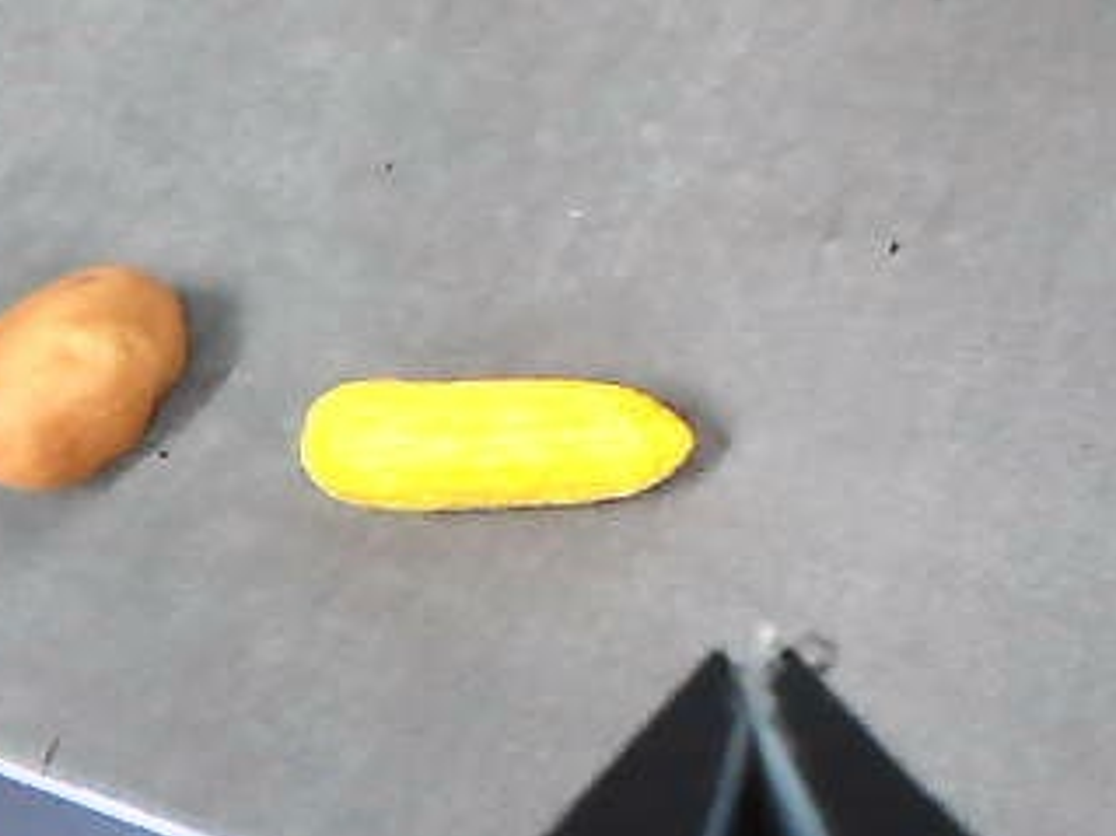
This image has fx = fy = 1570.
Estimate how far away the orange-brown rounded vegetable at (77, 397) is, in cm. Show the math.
Actual size ≈ 6.3 cm
Opposite edges: (17, 307), (115, 455)
Size in the image = √((115 - 17)² + (455 - 307)²) = 178 px
Distance from the camera = focal length × actual size / size in the image = 1570 × 6.3 / 178 = 55.6 cm
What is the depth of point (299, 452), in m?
0.567
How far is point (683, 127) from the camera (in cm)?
59.5
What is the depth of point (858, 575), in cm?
48.5
